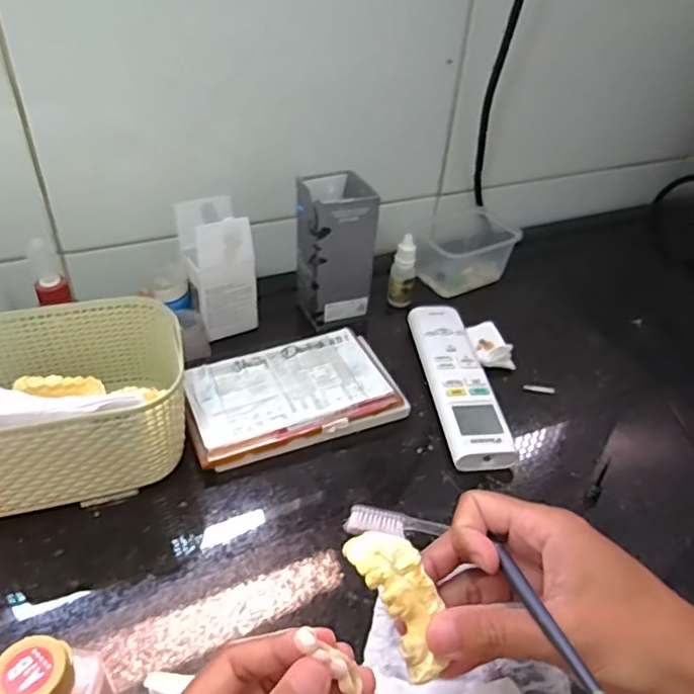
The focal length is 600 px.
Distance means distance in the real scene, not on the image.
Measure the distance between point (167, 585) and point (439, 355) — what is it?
265 millimetres

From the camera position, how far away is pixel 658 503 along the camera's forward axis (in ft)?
1.348

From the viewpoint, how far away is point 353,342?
495 mm

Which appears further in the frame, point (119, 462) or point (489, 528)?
point (119, 462)

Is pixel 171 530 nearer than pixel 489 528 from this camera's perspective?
No

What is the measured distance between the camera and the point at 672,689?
230mm

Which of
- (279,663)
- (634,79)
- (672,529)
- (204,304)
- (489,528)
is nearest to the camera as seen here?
(279,663)

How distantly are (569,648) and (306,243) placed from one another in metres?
0.402

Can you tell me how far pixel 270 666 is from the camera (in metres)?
0.251

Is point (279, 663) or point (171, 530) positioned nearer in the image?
point (279, 663)

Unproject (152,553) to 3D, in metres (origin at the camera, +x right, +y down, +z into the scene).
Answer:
(-0.118, 0.126, 0.363)

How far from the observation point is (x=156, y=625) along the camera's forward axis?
32.9 centimetres

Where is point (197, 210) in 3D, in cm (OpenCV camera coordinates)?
(-13.0, -11.8, 52.0)

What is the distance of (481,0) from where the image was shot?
0.558 meters

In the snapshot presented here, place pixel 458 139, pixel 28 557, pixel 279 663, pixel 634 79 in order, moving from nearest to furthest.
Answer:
pixel 279 663 < pixel 28 557 < pixel 458 139 < pixel 634 79

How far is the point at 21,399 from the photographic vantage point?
33.5 cm

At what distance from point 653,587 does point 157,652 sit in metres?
0.248

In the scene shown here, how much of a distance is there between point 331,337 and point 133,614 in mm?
252

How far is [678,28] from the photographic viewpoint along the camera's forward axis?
840 millimetres

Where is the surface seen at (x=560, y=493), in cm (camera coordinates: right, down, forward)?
(14.8, 10.1, 41.2)

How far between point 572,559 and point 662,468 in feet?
0.713

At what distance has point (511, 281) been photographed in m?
0.649

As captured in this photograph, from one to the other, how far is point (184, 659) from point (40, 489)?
136 millimetres
